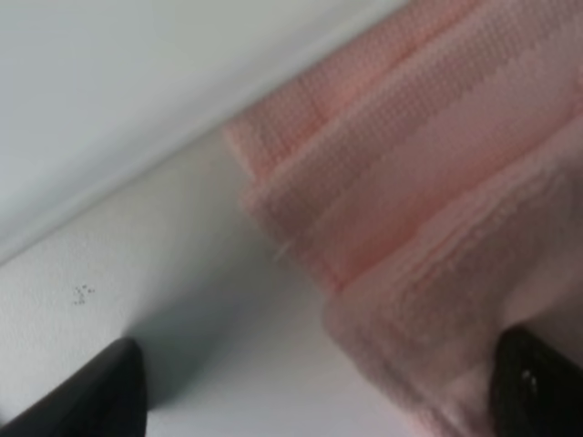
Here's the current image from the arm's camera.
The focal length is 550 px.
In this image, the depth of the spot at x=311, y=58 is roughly 0.106 metres.
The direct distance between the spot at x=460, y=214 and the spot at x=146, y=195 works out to 0.063 metres.
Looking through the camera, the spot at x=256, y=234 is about 0.115 metres away.
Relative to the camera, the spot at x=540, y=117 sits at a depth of 0.109 metres.
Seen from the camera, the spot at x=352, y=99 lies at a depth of 0.108 metres.
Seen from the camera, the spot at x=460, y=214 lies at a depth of 0.109 metres.
